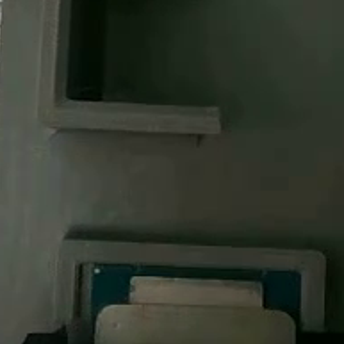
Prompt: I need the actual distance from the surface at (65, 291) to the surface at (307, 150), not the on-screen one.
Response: 0.064 m

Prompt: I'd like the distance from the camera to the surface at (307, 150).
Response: 0.168 m

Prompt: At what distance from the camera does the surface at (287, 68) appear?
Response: 0.166 m

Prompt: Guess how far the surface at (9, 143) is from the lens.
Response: 0.163 m

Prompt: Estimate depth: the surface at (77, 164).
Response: 0.164 m

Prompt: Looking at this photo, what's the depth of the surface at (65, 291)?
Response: 0.155 m

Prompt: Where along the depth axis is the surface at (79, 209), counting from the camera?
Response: 0.165 m

